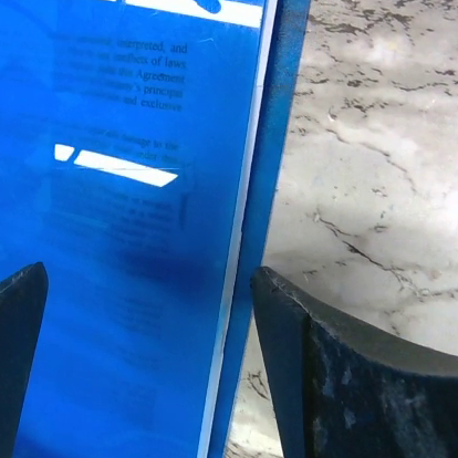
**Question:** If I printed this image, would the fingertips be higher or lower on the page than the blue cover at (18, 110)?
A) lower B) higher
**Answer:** A) lower

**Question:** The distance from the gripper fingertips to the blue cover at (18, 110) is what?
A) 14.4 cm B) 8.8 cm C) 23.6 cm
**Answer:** B) 8.8 cm

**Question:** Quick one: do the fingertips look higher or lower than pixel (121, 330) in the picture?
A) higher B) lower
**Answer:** A) higher

